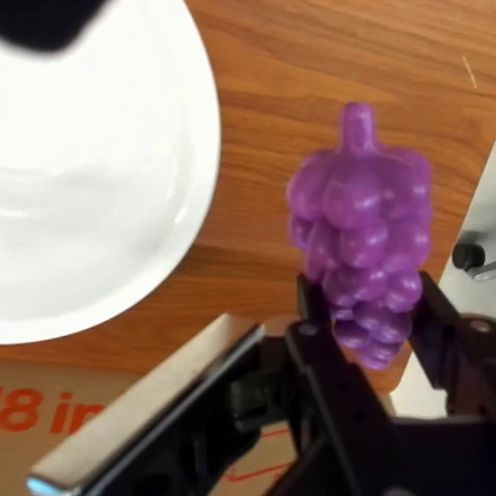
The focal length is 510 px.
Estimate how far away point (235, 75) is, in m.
0.288
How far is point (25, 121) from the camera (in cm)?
27.6
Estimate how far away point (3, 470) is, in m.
0.279
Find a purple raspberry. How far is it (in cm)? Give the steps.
Location: (362, 227)
Opposite edges: (291, 239), (430, 234)
Apparent span = sqrt((430 - 291)^2 + (239 - 234)^2) = 139 px
Physical span ≈ 4.0 cm
Distance from the camera = focal length * physical span / apparent span = 510 * 4.0 / 139 = 14.7 cm
